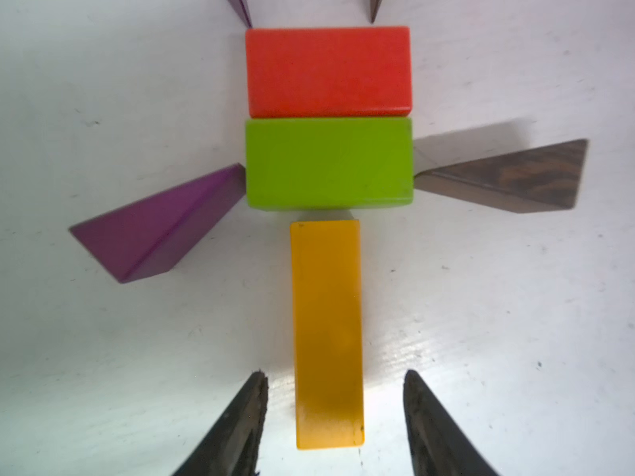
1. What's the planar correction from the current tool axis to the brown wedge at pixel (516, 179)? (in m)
The in-plane displacement from the gripper axis to the brown wedge at pixel (516, 179) amounts to 0.068 m to the right and 0.060 m up.
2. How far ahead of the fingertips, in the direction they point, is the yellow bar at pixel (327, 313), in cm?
Approx. 1.9 cm.
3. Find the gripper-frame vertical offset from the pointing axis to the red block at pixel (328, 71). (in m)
In gripper coordinates, the vertical correction needed to align with the red block at pixel (328, 71) is 0.093 m up.
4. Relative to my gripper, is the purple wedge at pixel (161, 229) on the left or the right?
Pretty sure it's left.
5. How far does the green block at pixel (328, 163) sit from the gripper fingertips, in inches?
2.9 in from the fingertips.
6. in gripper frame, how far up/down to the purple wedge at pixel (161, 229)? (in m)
You'd move 0.046 m up.
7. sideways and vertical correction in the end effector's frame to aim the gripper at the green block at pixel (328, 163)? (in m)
The gripper should go 0.003 m to the left and 0.066 m up.
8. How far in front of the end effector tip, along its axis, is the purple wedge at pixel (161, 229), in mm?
About 24 mm along the axis.
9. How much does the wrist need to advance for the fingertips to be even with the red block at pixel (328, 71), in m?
I'd say 0.049 m.
